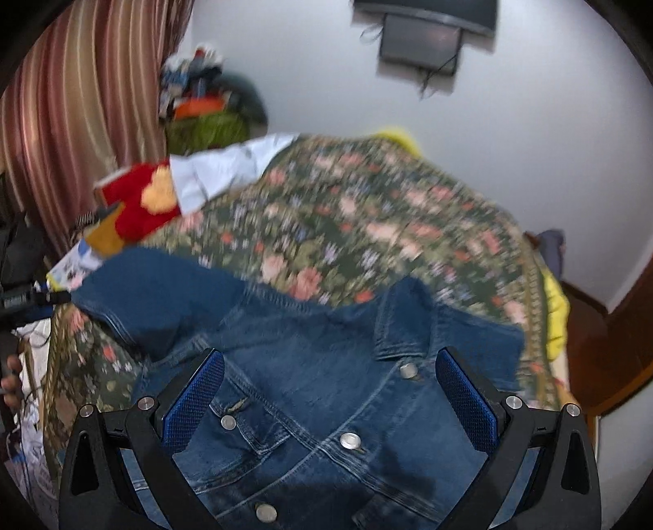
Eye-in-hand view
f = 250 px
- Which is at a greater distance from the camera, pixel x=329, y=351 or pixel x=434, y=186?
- The more distant is pixel x=434, y=186.
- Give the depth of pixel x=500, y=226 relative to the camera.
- 470 mm or so.
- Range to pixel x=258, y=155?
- I'd say 664 mm.
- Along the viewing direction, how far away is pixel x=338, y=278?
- That's 349 mm.
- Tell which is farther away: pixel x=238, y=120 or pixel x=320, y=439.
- The more distant is pixel x=238, y=120.
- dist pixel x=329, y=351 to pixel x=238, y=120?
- That's roughly 1668 mm.
